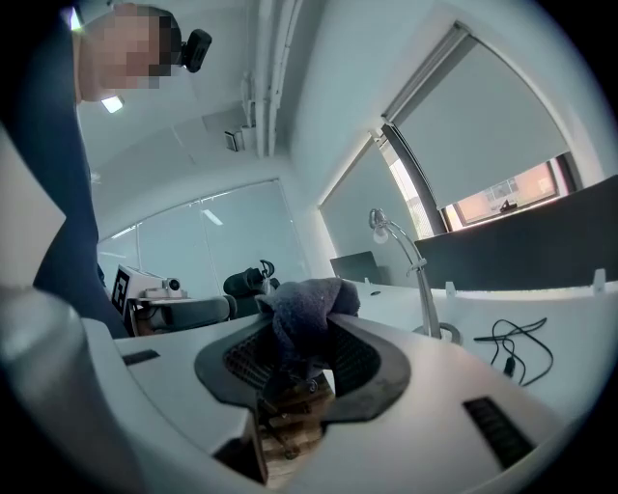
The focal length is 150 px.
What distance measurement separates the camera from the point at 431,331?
0.274 m

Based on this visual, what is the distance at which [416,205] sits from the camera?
0.775 metres

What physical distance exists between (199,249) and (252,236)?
2.317 feet

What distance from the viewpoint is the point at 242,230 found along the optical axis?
176.3cm

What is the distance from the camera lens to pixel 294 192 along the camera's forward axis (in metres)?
2.003

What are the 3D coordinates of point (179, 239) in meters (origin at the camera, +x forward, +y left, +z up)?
(1.520, 1.679, 0.052)

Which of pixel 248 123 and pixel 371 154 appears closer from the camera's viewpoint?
pixel 371 154

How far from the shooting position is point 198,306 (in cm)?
12.0

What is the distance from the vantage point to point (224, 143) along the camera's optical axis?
1.779m

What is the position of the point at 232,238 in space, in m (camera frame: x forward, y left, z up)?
(1.710, 0.964, 0.063)

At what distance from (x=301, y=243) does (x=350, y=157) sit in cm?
117.3

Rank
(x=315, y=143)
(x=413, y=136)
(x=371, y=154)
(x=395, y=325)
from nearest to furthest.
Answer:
1. (x=395, y=325)
2. (x=413, y=136)
3. (x=371, y=154)
4. (x=315, y=143)

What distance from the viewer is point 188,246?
1545mm

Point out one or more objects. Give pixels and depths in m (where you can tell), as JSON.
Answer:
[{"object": "lamp", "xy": [414, 262]}, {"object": "cloth", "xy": [304, 314], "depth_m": 0.086}]

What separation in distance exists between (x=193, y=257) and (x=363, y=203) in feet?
6.571

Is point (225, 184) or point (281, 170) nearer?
point (225, 184)

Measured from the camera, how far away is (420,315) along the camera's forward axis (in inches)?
17.76

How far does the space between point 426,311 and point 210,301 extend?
0.442m
